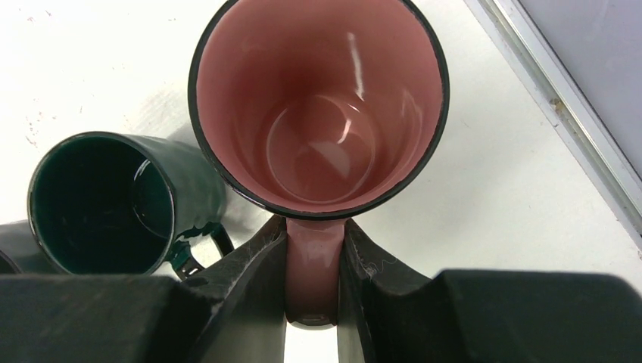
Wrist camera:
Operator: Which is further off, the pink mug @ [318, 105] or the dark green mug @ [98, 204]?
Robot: The dark green mug
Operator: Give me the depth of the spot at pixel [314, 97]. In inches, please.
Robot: 6.0 in
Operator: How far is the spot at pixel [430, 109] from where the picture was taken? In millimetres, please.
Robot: 109 mm
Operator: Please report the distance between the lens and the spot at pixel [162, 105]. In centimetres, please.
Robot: 25.8 cm
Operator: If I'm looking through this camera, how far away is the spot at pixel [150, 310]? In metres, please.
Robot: 0.032 m
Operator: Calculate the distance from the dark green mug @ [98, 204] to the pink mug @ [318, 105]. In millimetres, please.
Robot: 172 mm
